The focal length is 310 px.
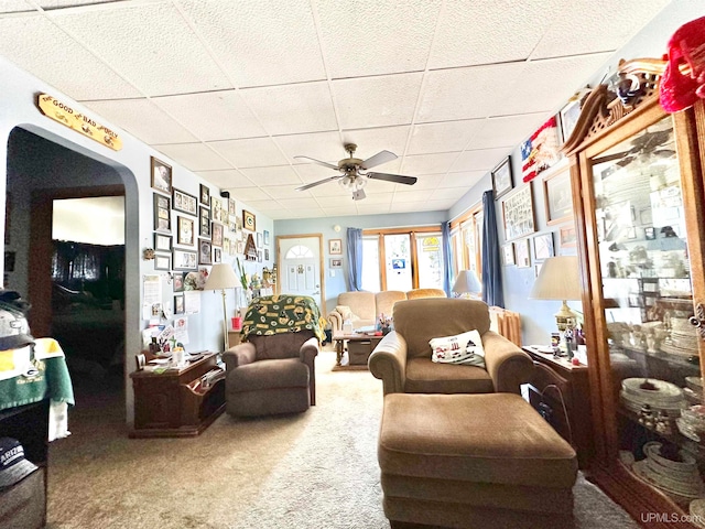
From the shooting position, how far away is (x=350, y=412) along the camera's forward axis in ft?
8.76

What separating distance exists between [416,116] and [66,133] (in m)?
2.46

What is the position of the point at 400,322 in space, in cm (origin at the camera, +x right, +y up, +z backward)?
(42, -50, -267)

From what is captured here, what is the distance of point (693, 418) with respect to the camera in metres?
1.22

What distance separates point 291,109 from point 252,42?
2.16ft

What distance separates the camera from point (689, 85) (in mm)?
1014

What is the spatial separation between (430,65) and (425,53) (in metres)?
0.12

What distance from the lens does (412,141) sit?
2900 millimetres

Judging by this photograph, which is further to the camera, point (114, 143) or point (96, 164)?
point (96, 164)

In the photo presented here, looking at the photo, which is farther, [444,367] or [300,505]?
[444,367]

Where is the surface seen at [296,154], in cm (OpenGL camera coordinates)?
(-55, 109, -305)

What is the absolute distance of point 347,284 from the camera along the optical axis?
6.26 meters

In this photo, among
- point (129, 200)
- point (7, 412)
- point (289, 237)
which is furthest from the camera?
point (289, 237)

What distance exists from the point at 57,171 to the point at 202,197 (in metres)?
1.25

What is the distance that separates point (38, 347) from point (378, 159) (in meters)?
2.40

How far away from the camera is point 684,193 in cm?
110

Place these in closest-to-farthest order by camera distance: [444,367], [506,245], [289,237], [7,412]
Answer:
[7,412], [444,367], [506,245], [289,237]

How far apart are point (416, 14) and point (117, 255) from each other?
341cm

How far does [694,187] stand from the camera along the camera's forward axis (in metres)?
1.06

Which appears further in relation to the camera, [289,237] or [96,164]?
[289,237]

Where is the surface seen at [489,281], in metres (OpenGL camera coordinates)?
(1.79, -0.22, -4.00)

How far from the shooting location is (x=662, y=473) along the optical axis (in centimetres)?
132

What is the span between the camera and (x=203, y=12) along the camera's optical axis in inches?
56.6
